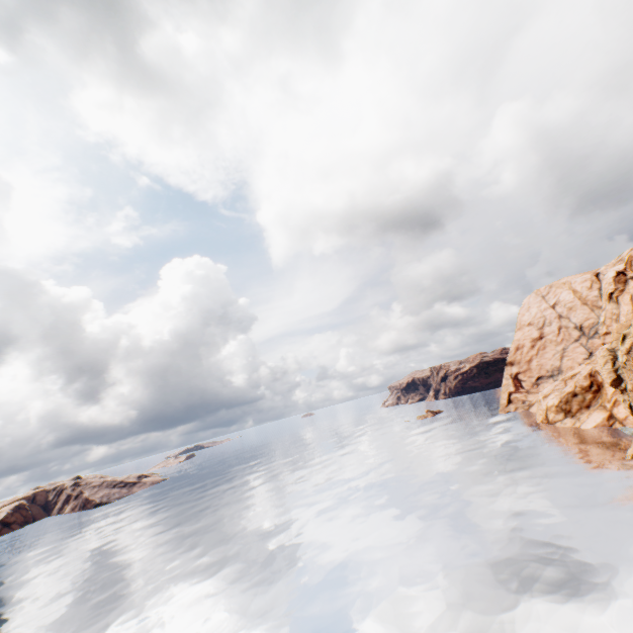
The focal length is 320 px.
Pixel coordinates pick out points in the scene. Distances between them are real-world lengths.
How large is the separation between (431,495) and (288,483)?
3508 cm

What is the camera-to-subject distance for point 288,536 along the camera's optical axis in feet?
128

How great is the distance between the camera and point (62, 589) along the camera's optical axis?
1653 inches

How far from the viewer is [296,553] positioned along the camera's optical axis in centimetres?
3394

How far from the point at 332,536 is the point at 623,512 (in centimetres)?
2639

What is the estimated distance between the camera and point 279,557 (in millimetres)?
34096

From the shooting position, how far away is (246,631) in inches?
932

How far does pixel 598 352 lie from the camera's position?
54699mm

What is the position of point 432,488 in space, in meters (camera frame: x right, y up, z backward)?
(15.03, -22.44, -41.76)

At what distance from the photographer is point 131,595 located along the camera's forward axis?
34724 mm

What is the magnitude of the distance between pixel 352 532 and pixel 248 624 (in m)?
14.2

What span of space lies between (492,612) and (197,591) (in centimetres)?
2717

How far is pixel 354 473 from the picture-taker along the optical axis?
196ft

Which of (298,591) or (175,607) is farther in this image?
(175,607)

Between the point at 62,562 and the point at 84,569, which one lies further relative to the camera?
the point at 62,562

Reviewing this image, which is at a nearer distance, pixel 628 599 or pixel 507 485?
pixel 628 599

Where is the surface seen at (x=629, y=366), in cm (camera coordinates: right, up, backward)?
(3686, -598, -3793)

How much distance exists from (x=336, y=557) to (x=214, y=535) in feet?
80.4

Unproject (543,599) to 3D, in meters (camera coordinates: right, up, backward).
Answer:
(13.60, -16.97, -19.23)

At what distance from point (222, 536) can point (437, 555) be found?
104ft

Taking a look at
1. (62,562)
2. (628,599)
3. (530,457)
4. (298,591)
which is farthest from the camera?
(62,562)

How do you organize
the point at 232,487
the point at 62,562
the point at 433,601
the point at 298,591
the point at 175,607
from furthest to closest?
the point at 232,487 → the point at 62,562 → the point at 175,607 → the point at 298,591 → the point at 433,601

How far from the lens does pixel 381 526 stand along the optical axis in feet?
114
